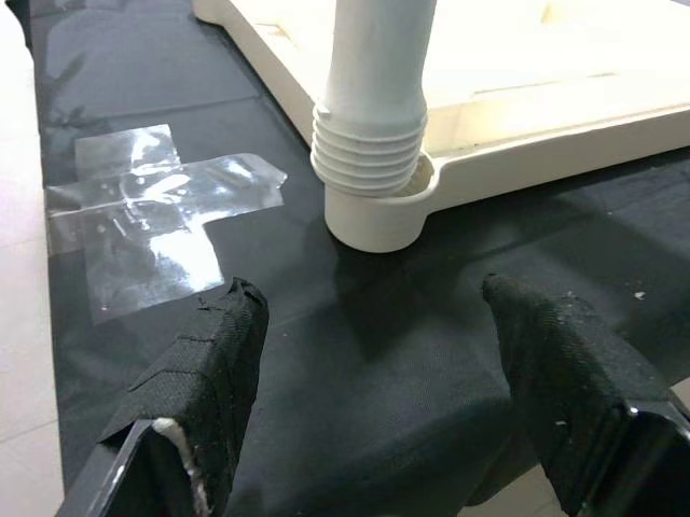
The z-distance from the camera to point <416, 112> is 7 in.
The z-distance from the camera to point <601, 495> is 3 in.
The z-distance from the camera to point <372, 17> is 6 in.
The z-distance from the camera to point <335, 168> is 7 in.
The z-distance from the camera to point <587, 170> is 11 in.
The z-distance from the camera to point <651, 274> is 9 in.
